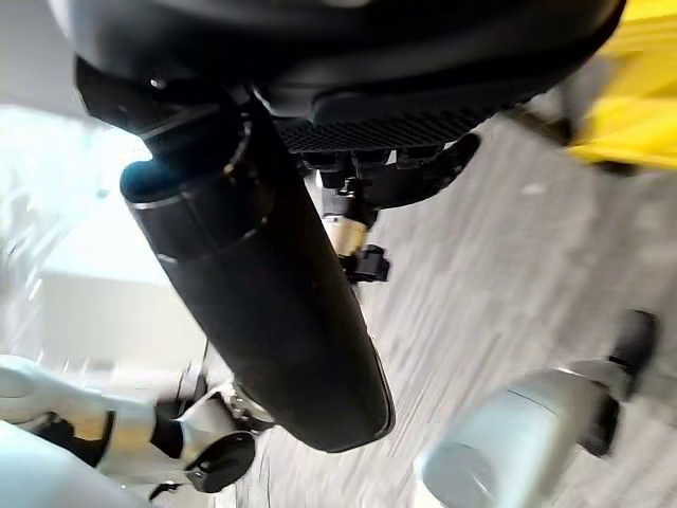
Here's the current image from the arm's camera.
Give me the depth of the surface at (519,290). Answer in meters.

0.835 meters or so.

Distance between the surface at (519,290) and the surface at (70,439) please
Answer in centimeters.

It's about 91.0 centimeters.

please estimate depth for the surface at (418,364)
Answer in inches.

About 44.6 inches from the camera.

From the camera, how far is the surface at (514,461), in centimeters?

About 27.8 centimeters from the camera.

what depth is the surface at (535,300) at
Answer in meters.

The depth is 0.795 meters.

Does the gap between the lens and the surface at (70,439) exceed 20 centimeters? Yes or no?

yes

